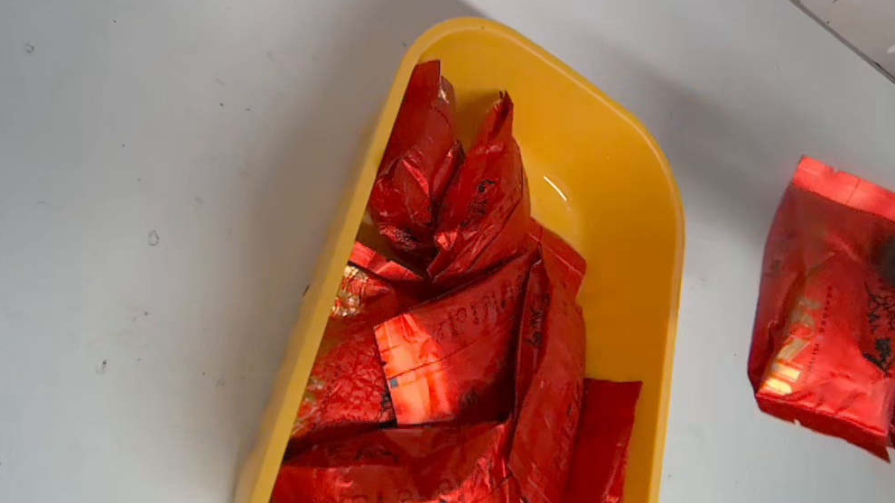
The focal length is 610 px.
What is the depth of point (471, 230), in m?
0.259
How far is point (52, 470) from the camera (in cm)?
21.0
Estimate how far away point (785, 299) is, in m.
0.231
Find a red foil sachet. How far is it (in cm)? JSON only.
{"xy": [834, 323], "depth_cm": 22.4}
